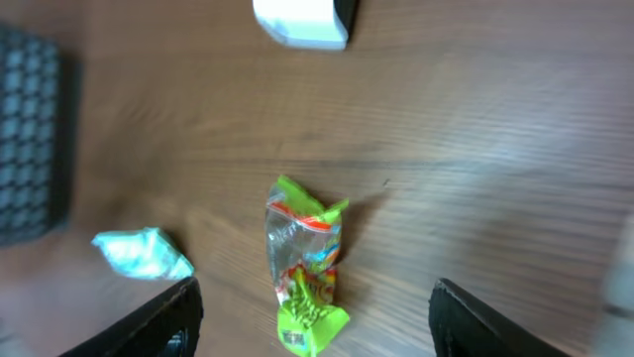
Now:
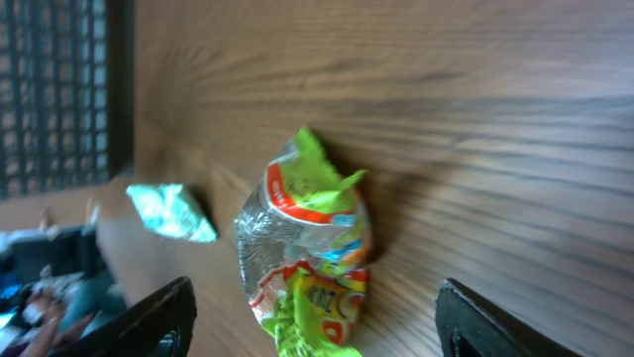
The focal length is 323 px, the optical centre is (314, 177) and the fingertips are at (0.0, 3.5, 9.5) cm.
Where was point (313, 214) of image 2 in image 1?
[323, 225]
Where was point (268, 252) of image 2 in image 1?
[283, 257]
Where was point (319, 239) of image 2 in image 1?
[320, 242]
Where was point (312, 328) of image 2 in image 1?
[316, 300]
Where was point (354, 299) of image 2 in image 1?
[328, 289]
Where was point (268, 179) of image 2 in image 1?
[279, 210]
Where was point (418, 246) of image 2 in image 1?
[368, 247]
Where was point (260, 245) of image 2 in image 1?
[282, 251]
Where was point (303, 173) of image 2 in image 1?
[299, 205]
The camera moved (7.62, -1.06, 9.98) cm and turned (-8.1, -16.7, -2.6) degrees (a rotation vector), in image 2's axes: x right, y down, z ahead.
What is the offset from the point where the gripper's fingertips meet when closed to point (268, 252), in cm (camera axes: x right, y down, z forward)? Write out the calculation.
Match in image 1: (283, 257)
Lens distortion: small
Without the rotation = (283, 257) rotated by (8.1, 16.7, 2.6) degrees = (375, 211)
Shift in x = 375 − 268 = 107 px
Pixels from centre = 375 − 314 = 61 px
Depth = (focal length × move right − pixels from centre × move ahead) / shift = (323 × 7.62 − 61 × 9.98) / 107 = (2461.26 − 608.78) / 107 = 1852.48 / 107 = 17.3 cm
Right of the camera = (x − centre x) × depth / focal length = (268 − 314) × 17.3 / 323 = -2.5 cm
Down from the camera = (y − centre y) × depth / focal length = (252 − 177) × 17.3 / 323 = 4.0 cm
Offset = (right, down, depth) − fingertips = (-2.5, 4.0, 17.3) − (0.0, 3.5, 9.5) = (-2.5, 0.5, 7.8) cm
Would the fingertips close on that exact spot? no
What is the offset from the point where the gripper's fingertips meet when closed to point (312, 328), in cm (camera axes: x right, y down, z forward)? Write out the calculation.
Match in image 1: (316, 300)
Lens distortion: small
Without the rotation = (316, 300) rotated by (8.1, 16.7, 2.6) degrees = (406, 256)
Shift in x = 406 − 312 = 94 px
Pixels from centre = 406 − 314 = 92 px
Depth = (focal length × move right − pixels from centre × move ahead) / shift = (323 × 7.62 − 92 × 9.98) / 94 = (2461.26 − 918.16) / 94 = 1543.1 / 94 = 16.4 cm
Right of the camera = (x − centre x) × depth / focal length = (312 − 314) × 16.4 / 323 = -0.1 cm
Down from the camera = (y − centre y) × depth / focal length = (328 − 177) × 16.4 / 323 = 7.7 cm
Offset = (right, down, depth) − fingertips = (-0.1, 7.7, 16.4) − (0.0, 3.5, 9.5) = (-0.1, 4.2, 6.9) cm
Would the fingertips close on that exact spot? no
